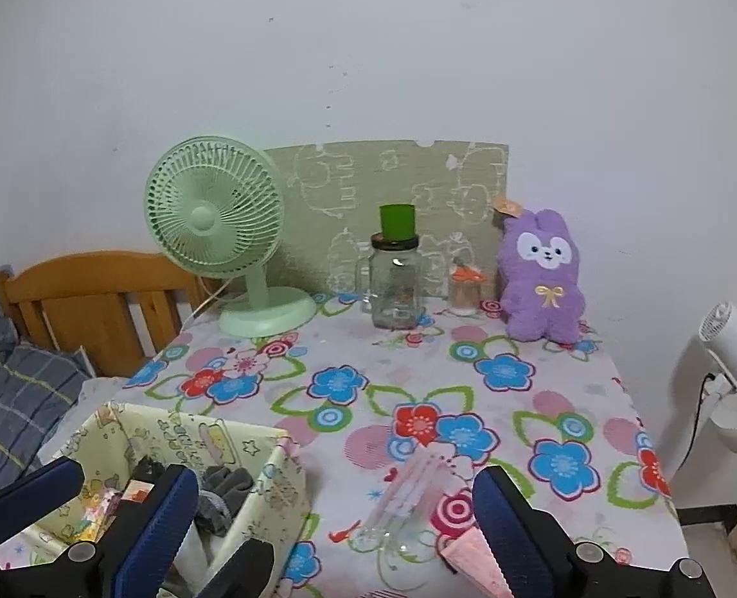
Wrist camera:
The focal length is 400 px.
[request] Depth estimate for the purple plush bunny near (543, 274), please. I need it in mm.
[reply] About 552 millimetres.
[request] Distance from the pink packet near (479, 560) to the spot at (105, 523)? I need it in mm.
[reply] About 298 millimetres.
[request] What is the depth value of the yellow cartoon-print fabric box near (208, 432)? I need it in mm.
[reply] About 280 millimetres.
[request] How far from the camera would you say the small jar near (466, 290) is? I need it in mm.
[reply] About 625 millimetres.
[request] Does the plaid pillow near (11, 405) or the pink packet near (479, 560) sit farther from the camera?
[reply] The plaid pillow.
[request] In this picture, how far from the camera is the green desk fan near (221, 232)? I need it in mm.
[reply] About 504 millimetres.
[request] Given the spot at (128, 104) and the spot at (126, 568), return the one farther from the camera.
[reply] The spot at (128, 104).
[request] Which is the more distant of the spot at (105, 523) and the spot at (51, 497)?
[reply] The spot at (105, 523).
